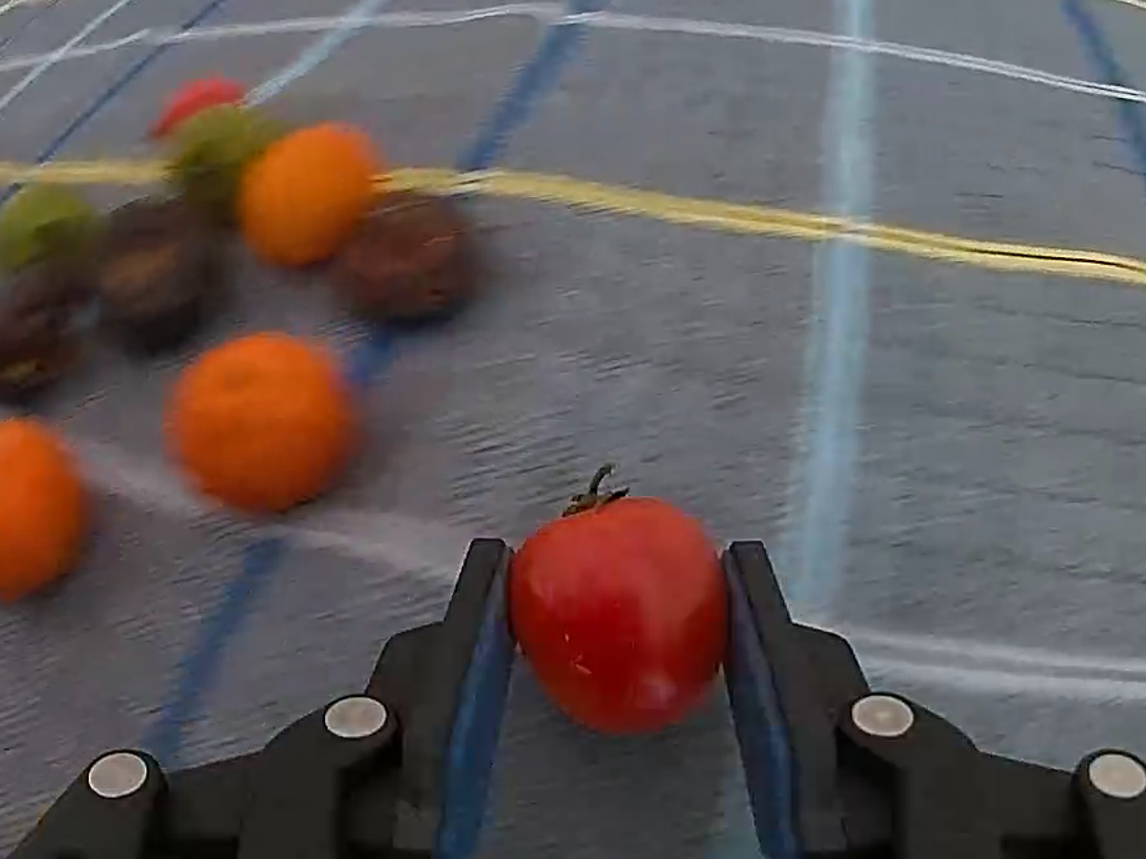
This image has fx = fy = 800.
**Question:** Would pushing the red tomato at pixel x=616, y=589 to the right, as seen from the camera, move it toward the tangerine at pixel x=261, y=430?
**Answer:** No.

**Question:** To push the tangerine at pixel x=261, y=430 away from the red tomato at pixel x=616, y=589, should I put my hand on the right or left side of the tangerine at pixel x=261, y=430, as seen from the camera?
**Answer:** Right.

**Question:** Pulling a blind down over this picture from the top, which disappears first: the tangerine at pixel x=261, y=430 or the red tomato at pixel x=616, y=589?
**Answer:** The tangerine.

